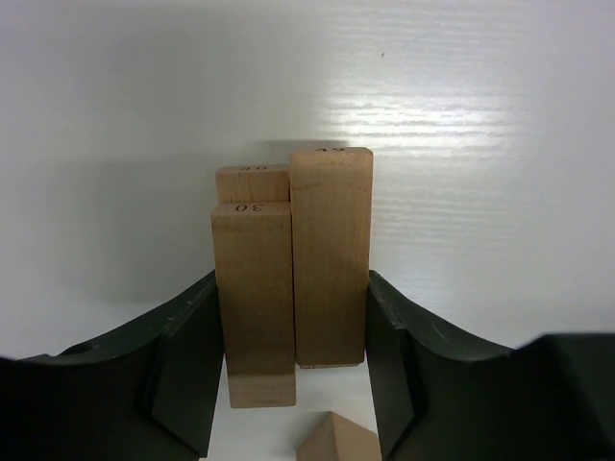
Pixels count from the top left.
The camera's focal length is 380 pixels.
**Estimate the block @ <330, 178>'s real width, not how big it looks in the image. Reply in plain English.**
For the block @ <330, 178>, the width is 2.4 centimeters.

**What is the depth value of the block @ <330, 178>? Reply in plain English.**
Relative to the camera, the block @ <330, 178> sits at a depth of 11.3 centimeters.

